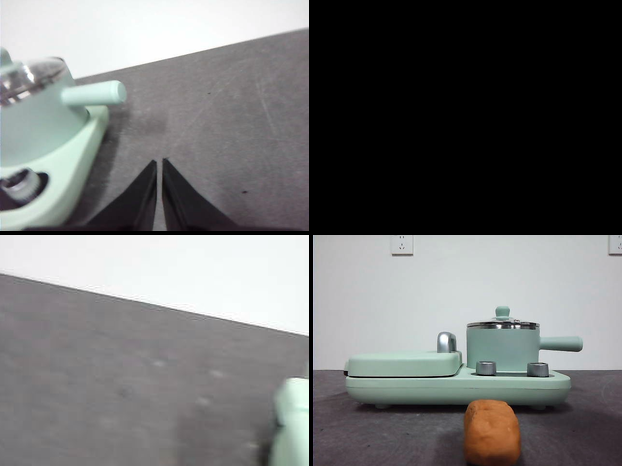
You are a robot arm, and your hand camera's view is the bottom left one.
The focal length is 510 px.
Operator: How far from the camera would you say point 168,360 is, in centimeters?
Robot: Roughly 56.4 centimeters
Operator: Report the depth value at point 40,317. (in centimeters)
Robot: Roughly 61.4 centimeters
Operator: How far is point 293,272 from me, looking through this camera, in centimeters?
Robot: Roughly 69.7 centimeters
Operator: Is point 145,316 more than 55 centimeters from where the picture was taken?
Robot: Yes
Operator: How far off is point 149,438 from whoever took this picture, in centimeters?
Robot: Roughly 41.4 centimeters
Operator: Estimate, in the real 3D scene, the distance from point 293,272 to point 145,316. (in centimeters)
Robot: Roughly 21.0 centimeters
